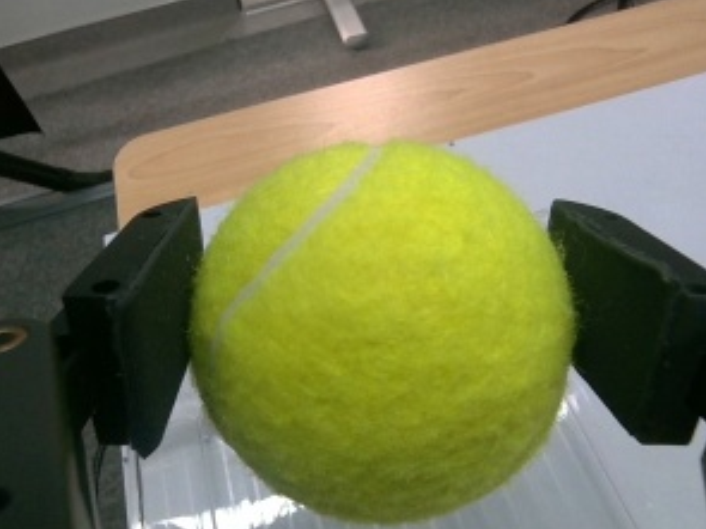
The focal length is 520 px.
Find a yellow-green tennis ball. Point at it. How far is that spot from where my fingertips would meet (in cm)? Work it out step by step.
Where the fingertips would meet: at (362, 257), depth ~ 10.8 cm
Yellow-green tennis ball: at (379, 329), depth ~ 7.7 cm
Forward = object depth - fingertip depth = 7.7 - 10.8 = -3.1 cm
Right of the fingertips ~ 0.1 cm
Down from the fingertips ~ 1.2 cm
Distance = sqrt(forward**2 + right**2 + down**2) = sqrt((-3.1)**2 + 0.1**2 + 1.2**2) = 3.3 cm
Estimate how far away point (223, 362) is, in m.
0.088
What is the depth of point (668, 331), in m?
0.078
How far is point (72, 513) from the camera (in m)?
0.050
